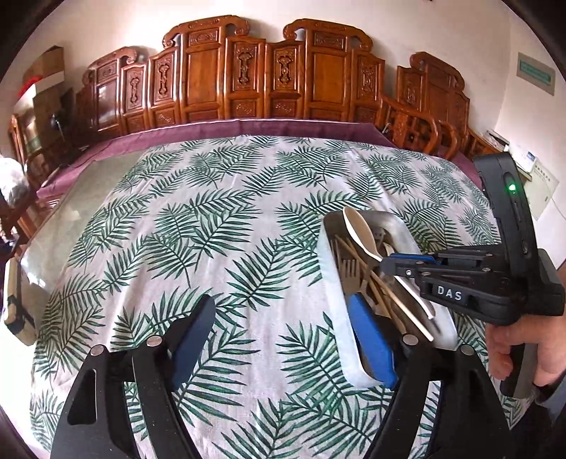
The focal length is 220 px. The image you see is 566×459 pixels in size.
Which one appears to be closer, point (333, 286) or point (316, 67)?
point (333, 286)

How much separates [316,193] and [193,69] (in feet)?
3.757

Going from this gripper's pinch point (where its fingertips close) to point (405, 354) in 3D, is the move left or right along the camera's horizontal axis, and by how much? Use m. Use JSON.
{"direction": "right", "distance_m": 0.047}

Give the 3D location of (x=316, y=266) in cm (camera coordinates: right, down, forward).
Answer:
(4.4, 3.4, 28.0)

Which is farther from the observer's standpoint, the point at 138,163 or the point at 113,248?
the point at 138,163

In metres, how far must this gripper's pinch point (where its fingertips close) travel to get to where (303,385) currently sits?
0.120

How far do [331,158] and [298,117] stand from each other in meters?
0.767

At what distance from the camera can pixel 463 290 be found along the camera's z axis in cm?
9.6

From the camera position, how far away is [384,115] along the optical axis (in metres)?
1.004

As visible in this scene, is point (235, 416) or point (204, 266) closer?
point (235, 416)

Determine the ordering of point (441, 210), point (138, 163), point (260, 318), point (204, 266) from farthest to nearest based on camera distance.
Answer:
point (138, 163) → point (441, 210) → point (204, 266) → point (260, 318)

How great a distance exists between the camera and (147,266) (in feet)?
0.855

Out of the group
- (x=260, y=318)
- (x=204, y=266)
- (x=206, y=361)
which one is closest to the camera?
(x=206, y=361)

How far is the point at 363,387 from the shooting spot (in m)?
0.171

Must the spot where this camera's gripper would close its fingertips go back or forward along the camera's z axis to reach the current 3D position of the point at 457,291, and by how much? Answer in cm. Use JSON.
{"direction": "back", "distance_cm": 3.2}

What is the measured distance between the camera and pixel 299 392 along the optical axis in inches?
6.88

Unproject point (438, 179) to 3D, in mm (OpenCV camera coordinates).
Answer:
(452, -176, 495)

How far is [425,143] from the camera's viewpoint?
28.47 inches

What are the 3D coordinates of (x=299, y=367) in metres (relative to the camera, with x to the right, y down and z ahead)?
(0.017, 0.128, 0.193)

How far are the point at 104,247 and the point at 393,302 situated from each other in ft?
1.428

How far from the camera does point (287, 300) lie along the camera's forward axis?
245 millimetres

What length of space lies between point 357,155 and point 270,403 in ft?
1.833

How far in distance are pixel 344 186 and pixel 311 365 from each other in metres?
0.333

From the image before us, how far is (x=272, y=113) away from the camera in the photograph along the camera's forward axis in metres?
1.066

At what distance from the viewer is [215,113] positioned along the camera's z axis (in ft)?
3.391

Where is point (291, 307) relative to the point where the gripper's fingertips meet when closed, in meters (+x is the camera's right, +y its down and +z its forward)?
(0.010, 0.041, 0.109)

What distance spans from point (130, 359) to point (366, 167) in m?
0.540
